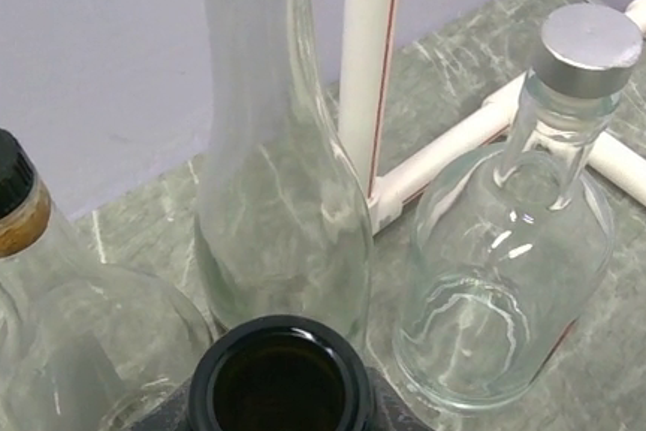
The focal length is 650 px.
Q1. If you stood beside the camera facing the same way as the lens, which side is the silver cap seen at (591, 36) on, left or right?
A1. Right.

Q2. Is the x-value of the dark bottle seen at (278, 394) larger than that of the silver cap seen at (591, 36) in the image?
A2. No.

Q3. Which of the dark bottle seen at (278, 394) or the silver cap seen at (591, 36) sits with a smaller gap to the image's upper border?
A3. The silver cap.

